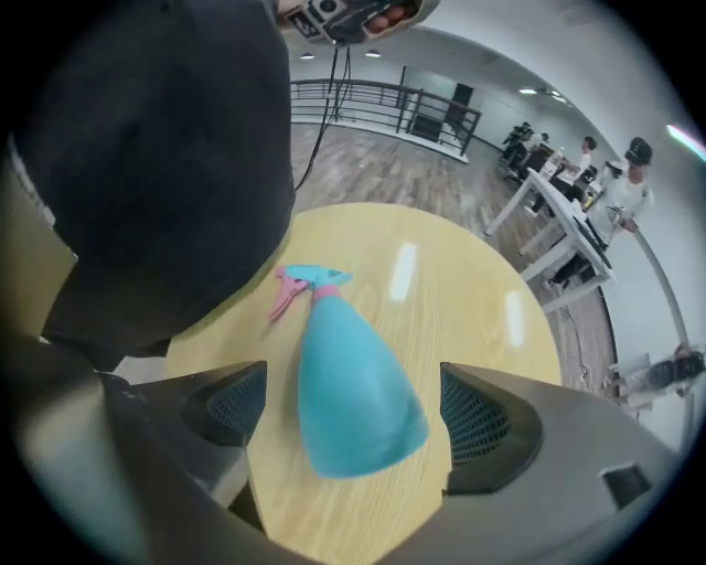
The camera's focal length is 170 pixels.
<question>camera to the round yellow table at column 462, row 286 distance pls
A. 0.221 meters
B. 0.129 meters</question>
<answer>A. 0.221 meters</answer>
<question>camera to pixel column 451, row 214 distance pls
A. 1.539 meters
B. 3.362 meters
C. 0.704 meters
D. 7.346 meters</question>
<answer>A. 1.539 meters</answer>
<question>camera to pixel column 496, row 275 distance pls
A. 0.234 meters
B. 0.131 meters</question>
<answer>A. 0.234 meters</answer>
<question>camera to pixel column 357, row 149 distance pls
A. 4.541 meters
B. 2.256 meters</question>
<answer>B. 2.256 meters</answer>
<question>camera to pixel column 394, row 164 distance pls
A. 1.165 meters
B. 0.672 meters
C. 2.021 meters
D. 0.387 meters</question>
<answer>C. 2.021 meters</answer>
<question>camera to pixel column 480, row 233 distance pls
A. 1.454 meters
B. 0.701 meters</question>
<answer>A. 1.454 meters</answer>
